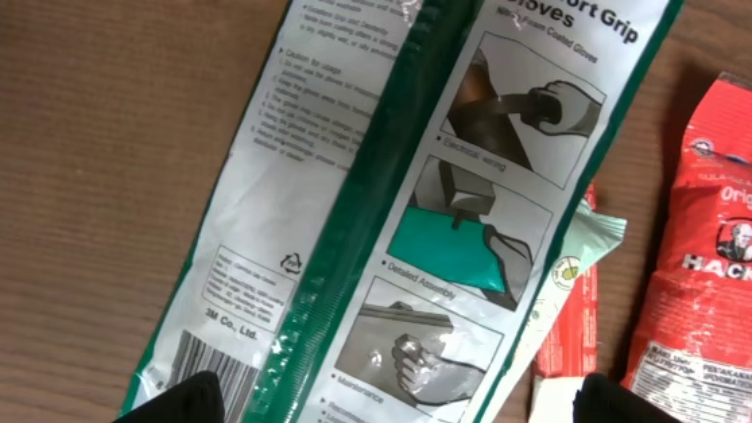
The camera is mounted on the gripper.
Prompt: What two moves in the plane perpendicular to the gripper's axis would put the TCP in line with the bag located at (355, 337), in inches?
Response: Left by 0.5 inches, down by 1.0 inches

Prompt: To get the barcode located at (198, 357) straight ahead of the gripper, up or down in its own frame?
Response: Down

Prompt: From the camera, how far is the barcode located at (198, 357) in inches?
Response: About 6.6 inches

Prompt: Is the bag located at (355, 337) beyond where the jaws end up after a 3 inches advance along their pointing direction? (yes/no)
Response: No

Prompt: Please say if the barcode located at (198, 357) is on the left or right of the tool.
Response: Left

